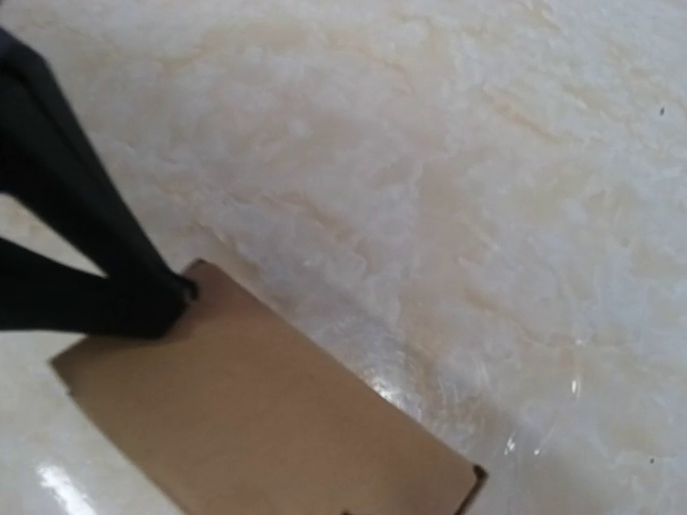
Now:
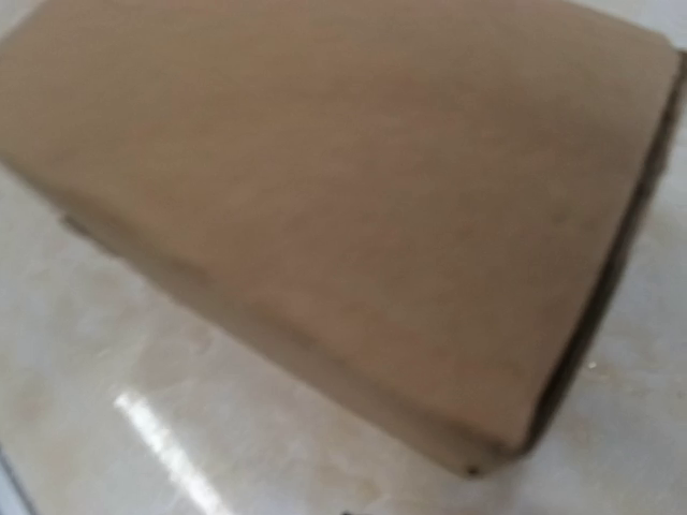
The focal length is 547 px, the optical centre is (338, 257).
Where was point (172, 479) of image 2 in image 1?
out of view
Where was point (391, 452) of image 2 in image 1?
out of view
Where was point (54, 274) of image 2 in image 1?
[52, 437]
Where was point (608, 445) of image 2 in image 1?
out of view
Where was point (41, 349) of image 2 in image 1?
[47, 496]
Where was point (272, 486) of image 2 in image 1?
out of view
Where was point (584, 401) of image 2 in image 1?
out of view
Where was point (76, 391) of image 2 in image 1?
out of view
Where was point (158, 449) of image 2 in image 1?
out of view
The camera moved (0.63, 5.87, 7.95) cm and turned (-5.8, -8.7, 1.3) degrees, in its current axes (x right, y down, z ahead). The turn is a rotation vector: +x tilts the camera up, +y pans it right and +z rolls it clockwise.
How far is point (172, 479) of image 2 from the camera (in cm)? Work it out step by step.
Match in image 1: out of view, so can't triangulate
Estimated depth ~ 15.3 cm
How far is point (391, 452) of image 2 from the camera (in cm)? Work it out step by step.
Match in image 1: out of view, so can't triangulate
Estimated depth ~ 14.6 cm
